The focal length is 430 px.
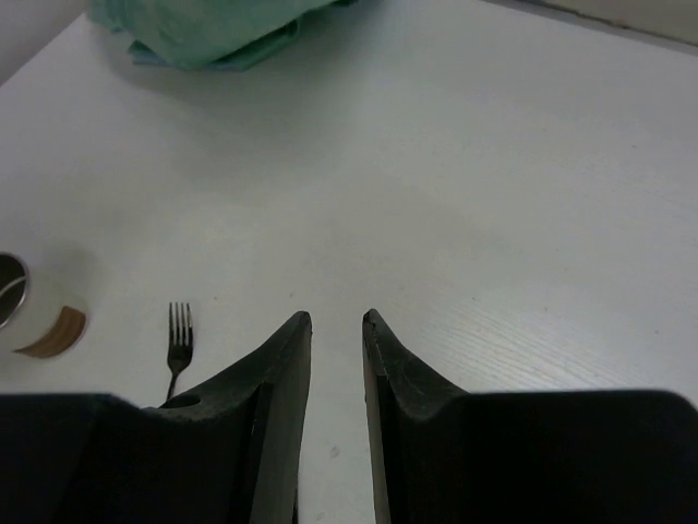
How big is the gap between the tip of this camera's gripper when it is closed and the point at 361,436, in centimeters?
22.2

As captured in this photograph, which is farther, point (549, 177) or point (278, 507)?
point (549, 177)

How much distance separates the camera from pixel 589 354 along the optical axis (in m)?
0.340

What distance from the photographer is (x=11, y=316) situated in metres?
0.328

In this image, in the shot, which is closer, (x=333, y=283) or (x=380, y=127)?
(x=333, y=283)

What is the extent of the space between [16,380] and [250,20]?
0.419 m

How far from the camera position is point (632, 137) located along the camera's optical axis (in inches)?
16.25

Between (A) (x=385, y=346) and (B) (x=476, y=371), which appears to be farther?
(B) (x=476, y=371)

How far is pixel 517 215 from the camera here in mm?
398

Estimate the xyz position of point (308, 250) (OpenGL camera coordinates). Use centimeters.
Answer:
(-4.1, 1.4, -40.9)

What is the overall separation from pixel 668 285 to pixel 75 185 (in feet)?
1.961

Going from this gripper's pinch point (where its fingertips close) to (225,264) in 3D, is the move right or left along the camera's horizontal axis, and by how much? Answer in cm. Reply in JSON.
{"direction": "left", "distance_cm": 11.6}

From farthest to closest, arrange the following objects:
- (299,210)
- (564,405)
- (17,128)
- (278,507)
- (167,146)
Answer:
1. (17,128)
2. (167,146)
3. (299,210)
4. (278,507)
5. (564,405)

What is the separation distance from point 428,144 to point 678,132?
0.784 feet

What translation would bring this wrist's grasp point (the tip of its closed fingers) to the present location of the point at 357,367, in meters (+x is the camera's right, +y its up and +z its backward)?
(0.010, -0.066, -0.211)

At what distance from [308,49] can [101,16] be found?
0.270 meters

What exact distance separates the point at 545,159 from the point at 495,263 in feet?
0.402

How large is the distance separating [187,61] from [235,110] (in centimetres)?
8.6

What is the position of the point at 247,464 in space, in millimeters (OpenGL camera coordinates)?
(-16, -31, -67)

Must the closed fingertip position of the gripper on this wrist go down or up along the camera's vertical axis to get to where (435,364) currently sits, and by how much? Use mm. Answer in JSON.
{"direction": "down", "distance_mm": 60}

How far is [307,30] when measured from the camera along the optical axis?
536mm

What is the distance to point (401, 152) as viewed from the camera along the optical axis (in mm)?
441

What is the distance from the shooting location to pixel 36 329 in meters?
0.354

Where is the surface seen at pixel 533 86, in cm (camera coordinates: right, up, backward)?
(19.2, 18.8, -45.0)

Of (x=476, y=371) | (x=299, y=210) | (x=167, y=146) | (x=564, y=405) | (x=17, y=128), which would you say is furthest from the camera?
(x=17, y=128)

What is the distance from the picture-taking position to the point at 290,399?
0.108 m

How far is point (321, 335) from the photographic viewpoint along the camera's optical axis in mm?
375
